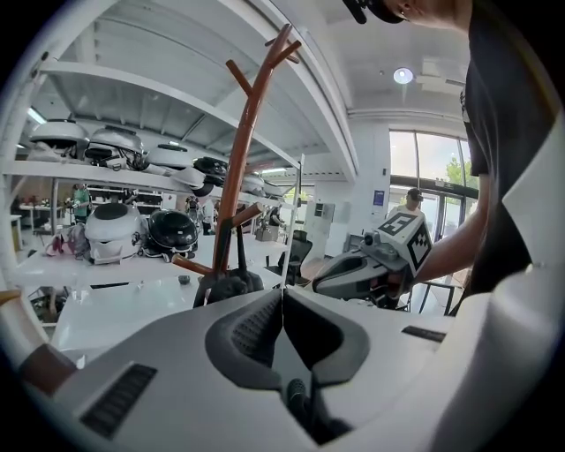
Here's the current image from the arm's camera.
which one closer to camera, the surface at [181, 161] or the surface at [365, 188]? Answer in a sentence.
The surface at [181, 161] is closer to the camera.

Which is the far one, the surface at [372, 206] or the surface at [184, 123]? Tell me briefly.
The surface at [372, 206], I'd say.

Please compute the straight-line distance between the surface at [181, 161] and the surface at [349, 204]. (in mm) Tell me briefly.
4598 mm or so.

